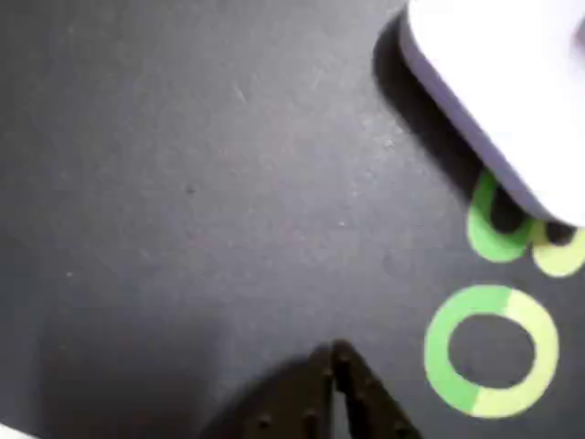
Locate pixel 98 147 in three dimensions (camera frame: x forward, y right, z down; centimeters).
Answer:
(8.1, -4.9, -1.9)

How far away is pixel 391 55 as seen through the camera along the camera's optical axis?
0.09m

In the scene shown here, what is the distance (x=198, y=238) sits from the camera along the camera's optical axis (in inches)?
3.31

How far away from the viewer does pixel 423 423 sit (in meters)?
0.09

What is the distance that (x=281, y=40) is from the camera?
0.08 meters

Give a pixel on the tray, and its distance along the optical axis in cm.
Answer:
[498,79], 7.9 cm

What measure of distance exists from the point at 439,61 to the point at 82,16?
3.55 inches

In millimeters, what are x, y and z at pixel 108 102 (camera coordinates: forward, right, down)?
(81, -47, -31)

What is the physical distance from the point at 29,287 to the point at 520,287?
133 millimetres

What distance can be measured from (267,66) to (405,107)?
3.9 centimetres

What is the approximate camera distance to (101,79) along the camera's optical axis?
3.19 inches

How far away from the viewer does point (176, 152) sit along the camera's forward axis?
0.08m

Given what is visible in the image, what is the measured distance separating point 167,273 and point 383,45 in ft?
0.28

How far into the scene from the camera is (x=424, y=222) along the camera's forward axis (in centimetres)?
8.8

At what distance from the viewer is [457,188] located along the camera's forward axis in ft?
0.29
